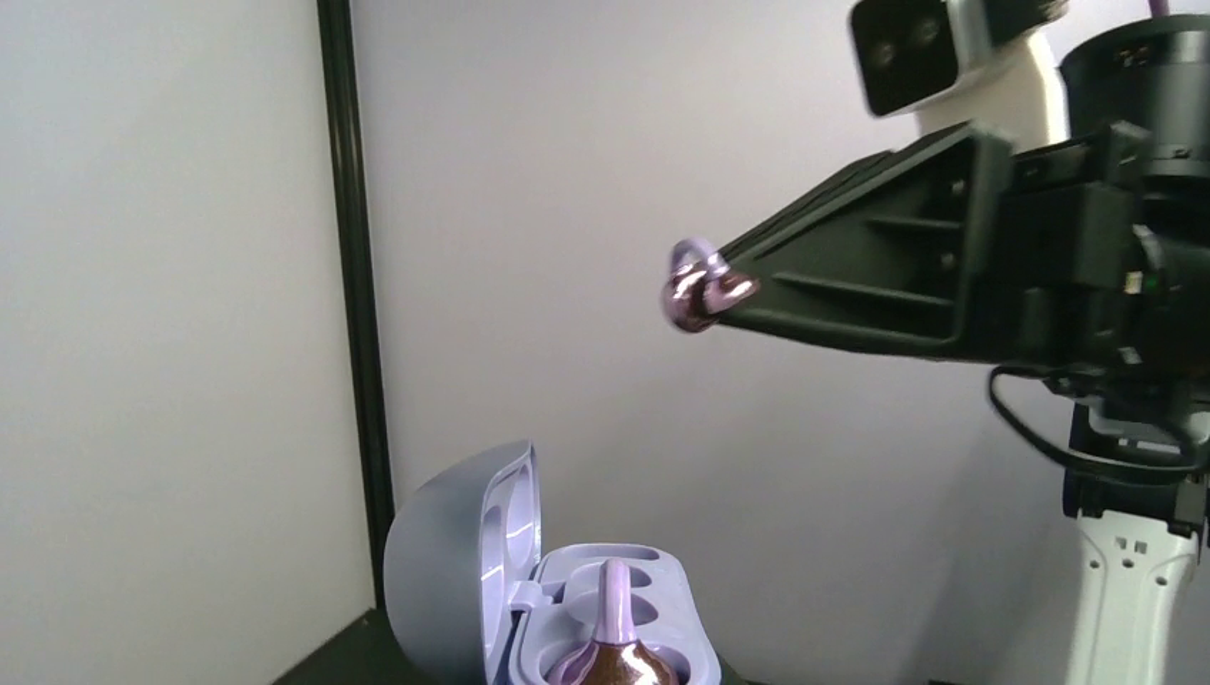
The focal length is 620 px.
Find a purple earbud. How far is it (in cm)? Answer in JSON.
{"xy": [699, 286], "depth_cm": 15.9}
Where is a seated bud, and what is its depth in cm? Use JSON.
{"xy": [614, 650], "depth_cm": 8.3}
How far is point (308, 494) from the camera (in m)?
0.804
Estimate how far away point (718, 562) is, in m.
0.752
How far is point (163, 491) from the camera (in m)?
0.625
